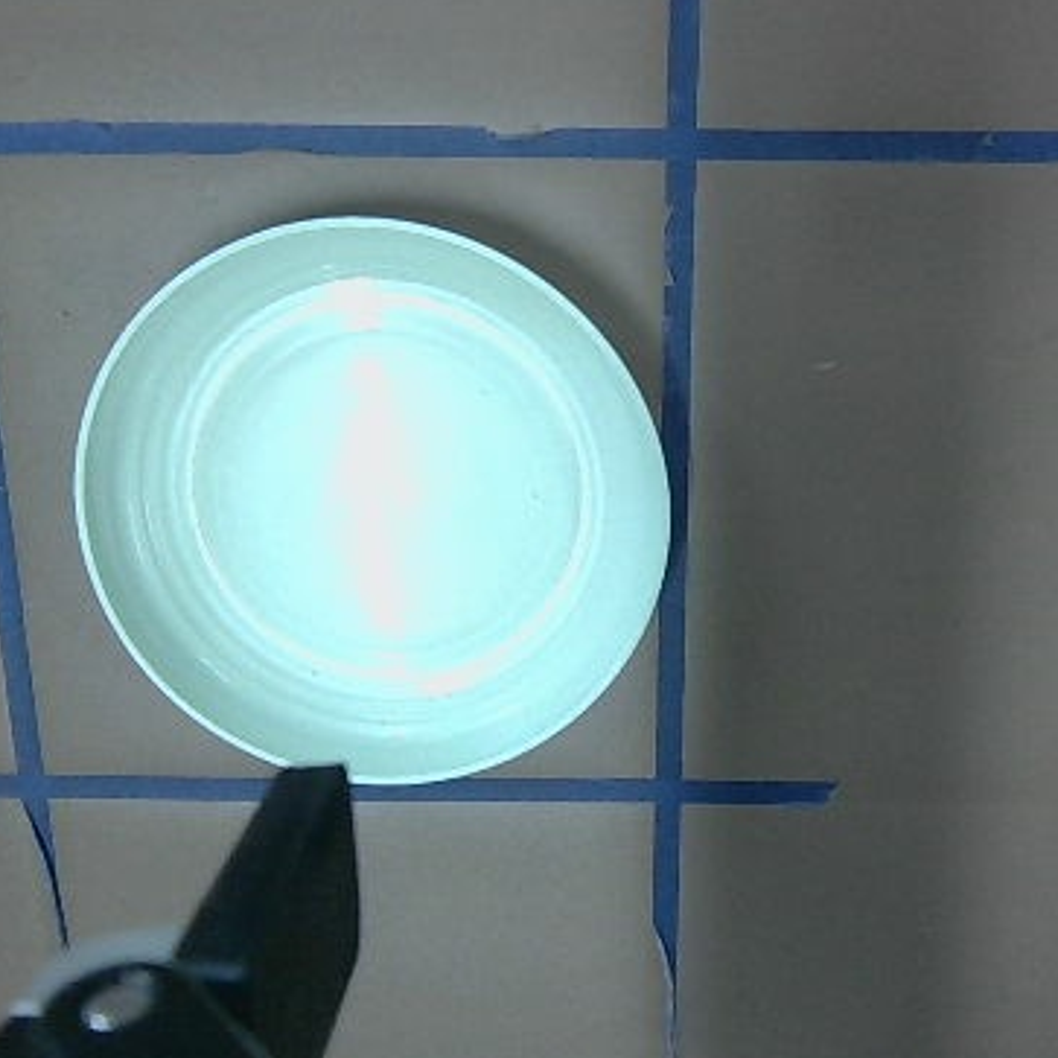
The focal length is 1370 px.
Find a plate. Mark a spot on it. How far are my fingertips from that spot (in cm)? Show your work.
Where the fingertips would meet: at (759, 797), depth ≈ 15.9 cm
Plate: at (377, 502), depth ≈ 47.2 cm
Ahead = object depth - fingertip depth = 47.2 - 15.9 = 31.3 cm
Right of the fingertips ≈ -11.0 cm
Down from the fingertips ≈ -2.6 cm
Total distance = sqrt(ahead^2 + right^2 + down^2) = sqrt(31.3^2 + (-11.0)^2 + (-2.6)^2) = 33.3 cm
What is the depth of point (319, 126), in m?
0.442
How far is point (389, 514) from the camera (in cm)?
47.3
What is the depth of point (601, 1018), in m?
0.540
